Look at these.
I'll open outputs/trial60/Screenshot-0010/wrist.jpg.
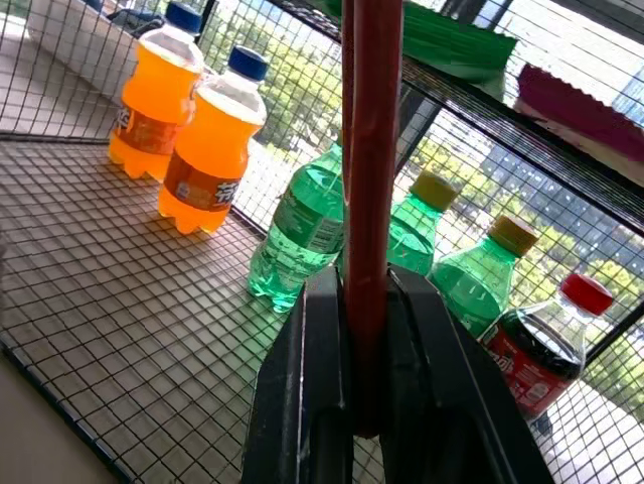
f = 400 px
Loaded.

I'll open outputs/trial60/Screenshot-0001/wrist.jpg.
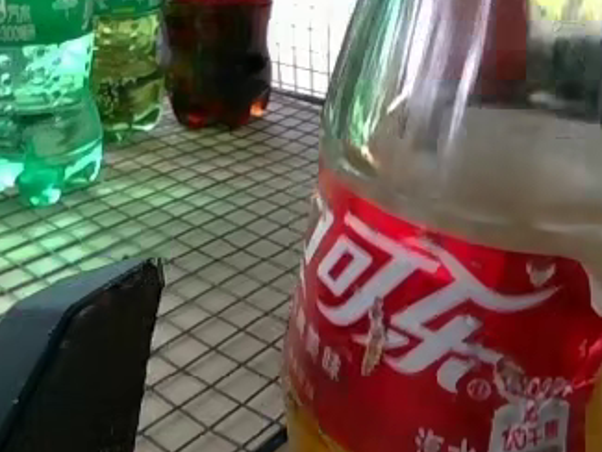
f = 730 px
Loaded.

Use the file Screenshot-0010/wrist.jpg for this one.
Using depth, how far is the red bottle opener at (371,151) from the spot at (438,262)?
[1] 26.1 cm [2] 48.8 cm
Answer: [1]
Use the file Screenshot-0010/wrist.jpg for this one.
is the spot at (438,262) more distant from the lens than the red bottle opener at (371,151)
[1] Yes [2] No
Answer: [1]
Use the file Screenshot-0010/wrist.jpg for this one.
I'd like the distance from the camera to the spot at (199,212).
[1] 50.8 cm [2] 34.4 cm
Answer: [2]
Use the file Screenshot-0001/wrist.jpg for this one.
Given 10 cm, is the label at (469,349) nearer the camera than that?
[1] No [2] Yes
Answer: [2]
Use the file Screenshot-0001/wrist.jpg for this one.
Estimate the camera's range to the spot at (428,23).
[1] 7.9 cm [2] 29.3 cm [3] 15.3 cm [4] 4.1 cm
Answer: [1]
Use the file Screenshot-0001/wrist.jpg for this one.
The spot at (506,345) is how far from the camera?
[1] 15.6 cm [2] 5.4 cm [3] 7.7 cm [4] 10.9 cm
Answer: [3]
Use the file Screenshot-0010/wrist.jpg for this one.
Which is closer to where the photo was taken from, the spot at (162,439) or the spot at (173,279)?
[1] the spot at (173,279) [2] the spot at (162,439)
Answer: [2]
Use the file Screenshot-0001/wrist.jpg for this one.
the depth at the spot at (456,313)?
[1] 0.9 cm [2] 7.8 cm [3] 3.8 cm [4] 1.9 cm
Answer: [2]
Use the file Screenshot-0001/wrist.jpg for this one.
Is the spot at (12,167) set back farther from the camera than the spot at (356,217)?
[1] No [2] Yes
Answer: [2]
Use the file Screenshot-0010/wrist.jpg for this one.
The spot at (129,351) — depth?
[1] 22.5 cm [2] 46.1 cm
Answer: [1]
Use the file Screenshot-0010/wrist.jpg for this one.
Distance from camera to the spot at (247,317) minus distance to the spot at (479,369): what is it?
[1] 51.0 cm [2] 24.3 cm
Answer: [2]
